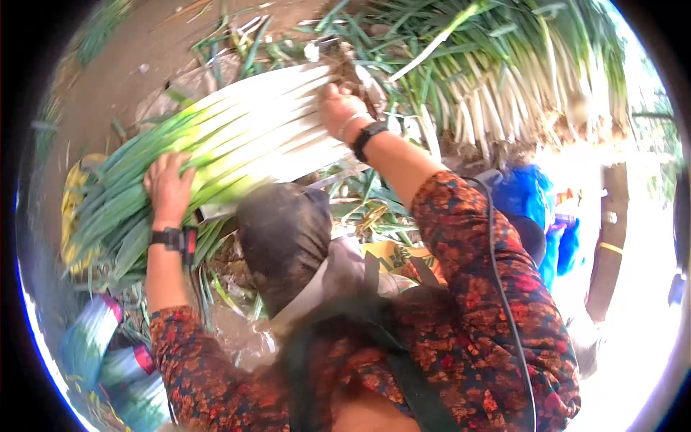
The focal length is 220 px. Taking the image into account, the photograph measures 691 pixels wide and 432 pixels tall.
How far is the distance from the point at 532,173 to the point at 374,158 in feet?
2.271

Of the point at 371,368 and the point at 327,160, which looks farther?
the point at 327,160

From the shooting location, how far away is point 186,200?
0.973ft

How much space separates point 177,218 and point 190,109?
24.2cm

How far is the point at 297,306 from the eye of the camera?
0.303 m

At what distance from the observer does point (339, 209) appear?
28.18 inches

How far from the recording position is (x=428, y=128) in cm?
70.5

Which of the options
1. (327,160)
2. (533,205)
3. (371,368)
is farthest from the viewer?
(533,205)

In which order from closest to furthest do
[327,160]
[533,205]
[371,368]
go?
[371,368] < [327,160] < [533,205]

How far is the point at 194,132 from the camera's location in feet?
1.047

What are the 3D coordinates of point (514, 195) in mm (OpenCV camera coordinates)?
(579, -95, 645)

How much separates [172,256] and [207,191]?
0.151 meters

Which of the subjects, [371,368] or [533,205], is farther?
[533,205]

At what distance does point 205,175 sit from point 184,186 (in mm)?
57

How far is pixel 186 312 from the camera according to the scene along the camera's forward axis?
236mm

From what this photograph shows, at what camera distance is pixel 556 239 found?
1.913ft

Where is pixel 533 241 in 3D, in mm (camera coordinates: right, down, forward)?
(373, 40, 347)

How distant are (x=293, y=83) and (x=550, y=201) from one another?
958mm

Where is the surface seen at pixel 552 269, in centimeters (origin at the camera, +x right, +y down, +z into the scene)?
(78.7, 19.1, 59.8)

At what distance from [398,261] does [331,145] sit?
315 mm

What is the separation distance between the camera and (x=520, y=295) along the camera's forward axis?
14.2 centimetres

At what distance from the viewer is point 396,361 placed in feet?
0.632
